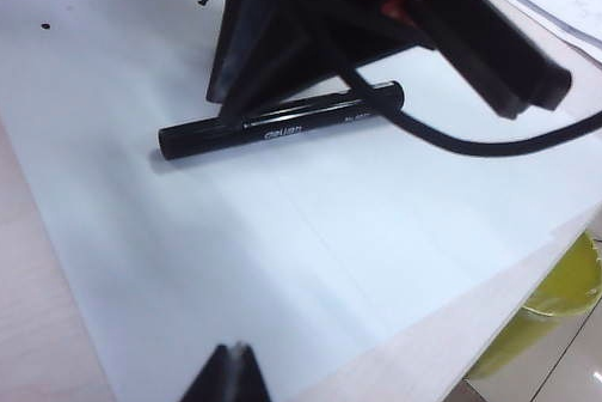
Please estimate the fingertips' distance from the marker.
=> Around 18.3 centimeters, I'd say.
